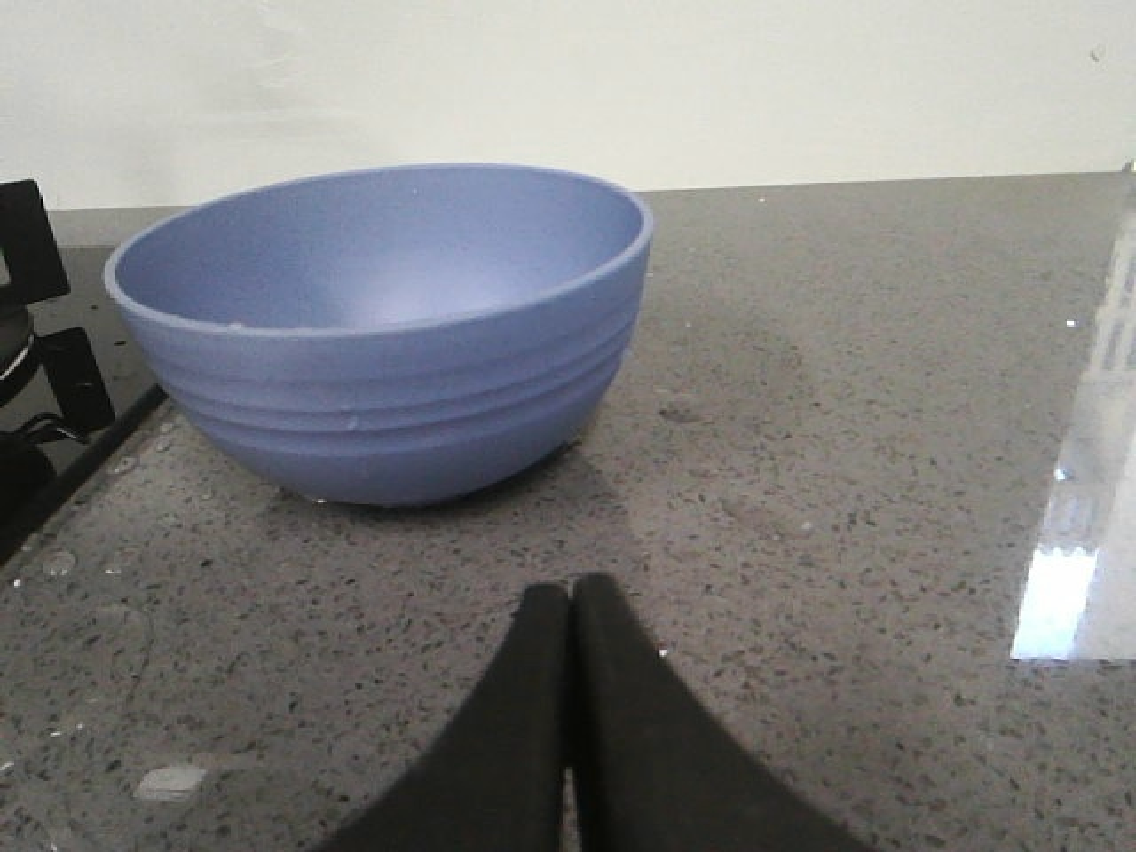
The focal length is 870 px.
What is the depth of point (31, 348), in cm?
34.7
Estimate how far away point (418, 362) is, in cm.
18.7
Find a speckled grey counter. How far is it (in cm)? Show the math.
Location: (854, 444)
Edges: (70, 513), (1039, 513)
Size in pixels = 1039 - 70 = 969 px
True size ~ 27.6 cm
Distance from the camera = focal length * true size / size in pixels = 870 * 27.6 / 969 = 24.8 cm
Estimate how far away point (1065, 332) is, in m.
0.340
